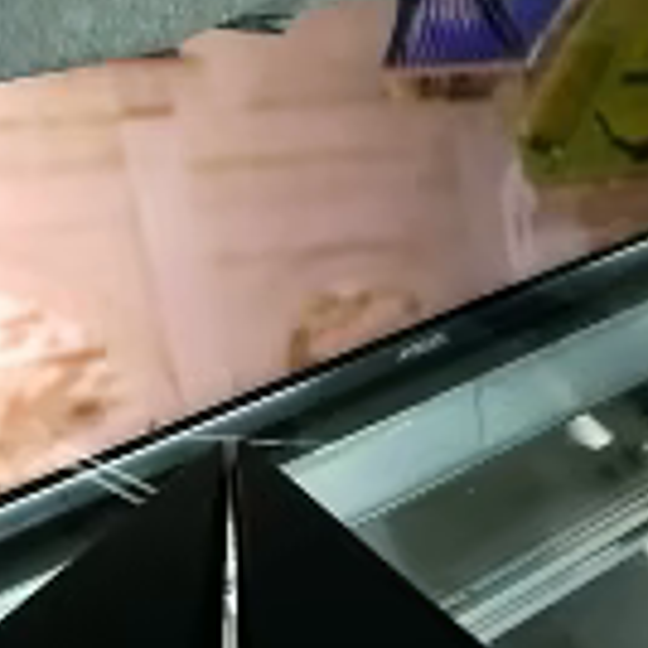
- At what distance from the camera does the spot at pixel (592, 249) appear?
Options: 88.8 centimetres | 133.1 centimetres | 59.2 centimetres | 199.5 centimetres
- 59.2 centimetres
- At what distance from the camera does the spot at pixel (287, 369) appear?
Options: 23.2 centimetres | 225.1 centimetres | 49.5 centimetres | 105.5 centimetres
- 49.5 centimetres
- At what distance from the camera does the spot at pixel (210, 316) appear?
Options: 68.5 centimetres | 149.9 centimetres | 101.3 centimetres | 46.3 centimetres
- 46.3 centimetres
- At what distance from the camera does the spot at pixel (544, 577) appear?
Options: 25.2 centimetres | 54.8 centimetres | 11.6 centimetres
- 54.8 centimetres
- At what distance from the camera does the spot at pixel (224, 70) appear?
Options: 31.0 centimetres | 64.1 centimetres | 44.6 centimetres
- 44.6 centimetres
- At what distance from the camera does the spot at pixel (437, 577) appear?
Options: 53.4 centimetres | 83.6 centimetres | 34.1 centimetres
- 53.4 centimetres
